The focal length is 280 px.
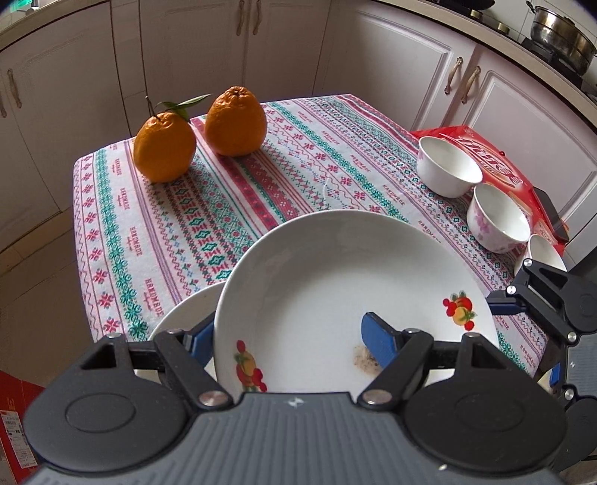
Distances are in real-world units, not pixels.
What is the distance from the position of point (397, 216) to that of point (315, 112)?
10.27 inches

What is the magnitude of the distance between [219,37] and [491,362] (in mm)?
1055

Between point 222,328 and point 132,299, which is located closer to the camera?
point 222,328

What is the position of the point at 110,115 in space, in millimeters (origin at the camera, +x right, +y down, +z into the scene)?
(-611, -446, 687)

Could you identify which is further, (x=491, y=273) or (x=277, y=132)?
(x=277, y=132)

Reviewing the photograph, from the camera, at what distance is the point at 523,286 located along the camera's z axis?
14.9cm

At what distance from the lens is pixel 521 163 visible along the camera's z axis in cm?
60.4

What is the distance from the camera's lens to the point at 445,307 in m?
0.170

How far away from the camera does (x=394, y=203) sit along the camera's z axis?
34.3 centimetres

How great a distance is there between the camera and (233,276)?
137 millimetres

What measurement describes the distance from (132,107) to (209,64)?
30.5cm

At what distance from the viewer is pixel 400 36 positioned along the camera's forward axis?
69.1 centimetres

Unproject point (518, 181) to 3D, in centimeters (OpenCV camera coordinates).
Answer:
(54.9, -17.0, 50.7)

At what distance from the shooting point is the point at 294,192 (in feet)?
1.070

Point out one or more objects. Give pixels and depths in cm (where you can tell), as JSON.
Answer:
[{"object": "white plate", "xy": [347, 291], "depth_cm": 17.1}, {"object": "red box", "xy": [500, 164], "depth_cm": 52.9}, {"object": "plain bowl", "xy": [448, 166]}]

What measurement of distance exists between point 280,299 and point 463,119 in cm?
90.0

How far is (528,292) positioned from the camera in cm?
14.4

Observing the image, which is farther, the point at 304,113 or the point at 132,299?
the point at 304,113
